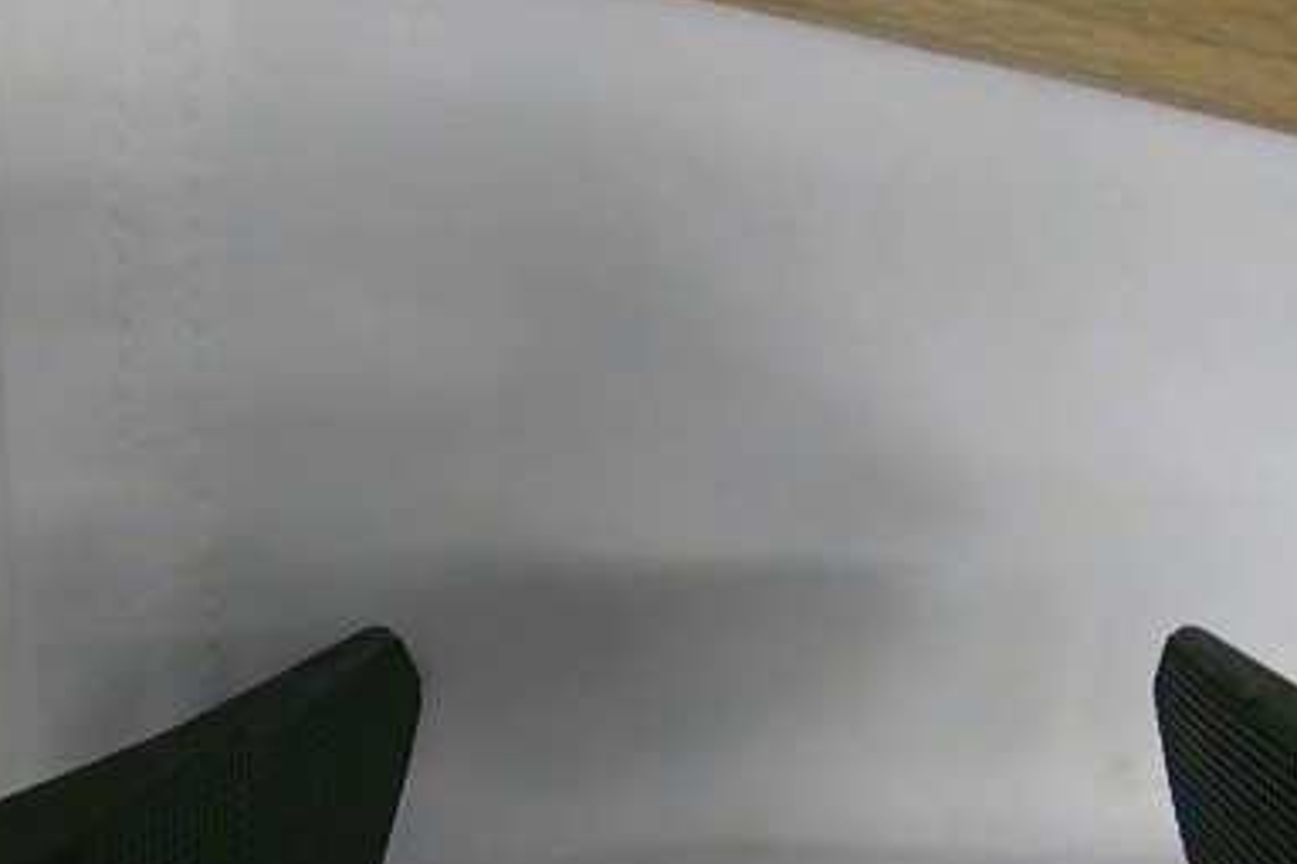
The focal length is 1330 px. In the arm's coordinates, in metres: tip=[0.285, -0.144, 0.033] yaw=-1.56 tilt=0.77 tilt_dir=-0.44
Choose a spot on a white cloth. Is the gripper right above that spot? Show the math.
White cloth: pixel (780, 404)
Where the gripper would land: (720, 618)
Gap right in the picture ≈ 0.008 m
Gap up in the picture ≈ 0.027 m
Picture right, in the arm's axes = (cos(yaw), sin(yaw)) = (cos(-1.56), sin(-1.56)) = (0.011, -1.000)
Picture up, in the arm's axes = (-sin(yaw), cos(yaw)) = (1.000, 0.011)
Move = gap right × picture right + gap up × picture up = 0.008 × (0.011, -1.000) + 0.027 × (1.000, 0.011) = (0.027, -0.008) m
New position = tip + move = (0.285, -0.144) + (0.027, -0.008) = (0.312, -0.152) m
Length of the move = √(0.027² + (-0.008)²) = 0.028 m
Lined up (within 0.02 m)? 0.028 ≥ 0.02, so no
